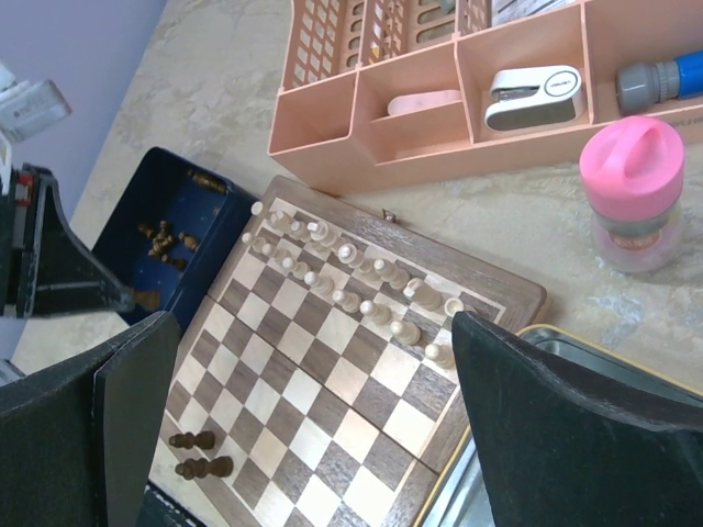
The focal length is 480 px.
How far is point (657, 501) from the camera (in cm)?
6.1
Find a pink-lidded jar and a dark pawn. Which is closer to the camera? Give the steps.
Pink-lidded jar: at (631, 164), depth ≈ 21.1 cm
Dark pawn: at (185, 439), depth ≈ 41.4 cm
Compare the depths: 21.1 < 41.4
Answer: pink-lidded jar
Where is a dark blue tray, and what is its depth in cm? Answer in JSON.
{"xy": [163, 197], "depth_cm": 61.9}
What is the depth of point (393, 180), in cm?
42.2
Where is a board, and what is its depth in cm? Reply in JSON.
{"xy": [327, 405], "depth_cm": 37.6}
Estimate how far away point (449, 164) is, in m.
0.383
